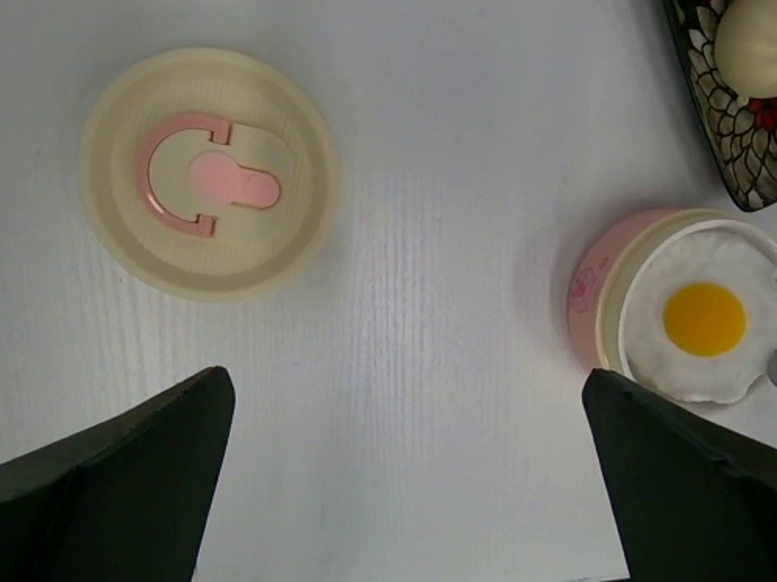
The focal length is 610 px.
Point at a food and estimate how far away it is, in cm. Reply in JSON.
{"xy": [773, 35], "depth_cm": 30.6}
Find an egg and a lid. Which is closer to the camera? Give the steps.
Egg: pixel (710, 305), depth ≈ 31.6 cm
Lid: pixel (211, 164), depth ≈ 27.7 cm
Depths: 27.7 < 31.6
Closer: lid
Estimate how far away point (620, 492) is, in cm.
12.7
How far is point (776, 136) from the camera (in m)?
0.350
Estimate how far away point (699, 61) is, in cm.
32.4
